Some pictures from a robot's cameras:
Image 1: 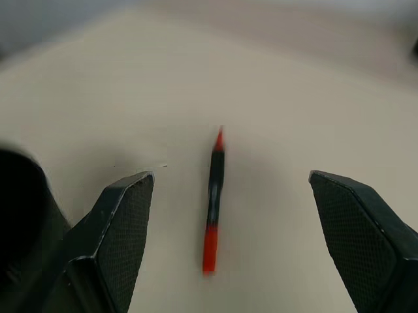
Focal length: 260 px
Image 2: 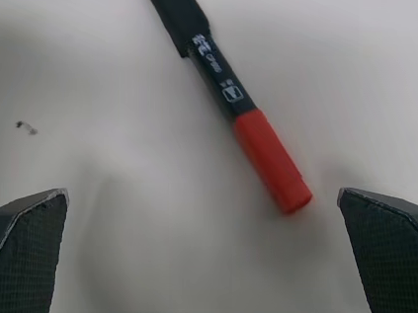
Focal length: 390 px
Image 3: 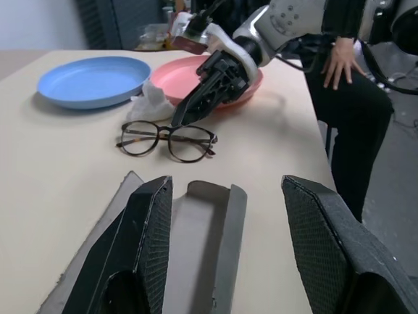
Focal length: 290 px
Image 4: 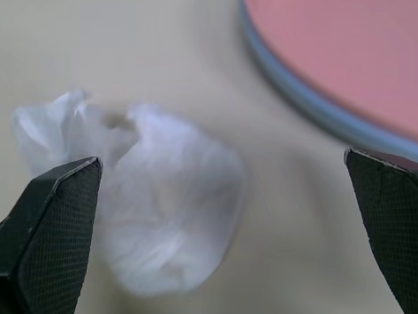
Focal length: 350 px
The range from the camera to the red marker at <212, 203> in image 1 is 197 mm.
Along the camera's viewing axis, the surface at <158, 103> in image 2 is 133 mm out.
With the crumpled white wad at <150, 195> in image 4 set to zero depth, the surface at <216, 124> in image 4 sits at 27 mm.
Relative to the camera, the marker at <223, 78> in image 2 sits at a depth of 130 mm.
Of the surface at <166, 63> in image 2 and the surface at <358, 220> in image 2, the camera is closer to the surface at <358, 220> in image 2.
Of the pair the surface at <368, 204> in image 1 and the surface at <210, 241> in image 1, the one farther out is the surface at <210, 241> in image 1.
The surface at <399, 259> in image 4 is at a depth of 78 mm.
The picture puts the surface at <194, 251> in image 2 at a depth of 108 mm.
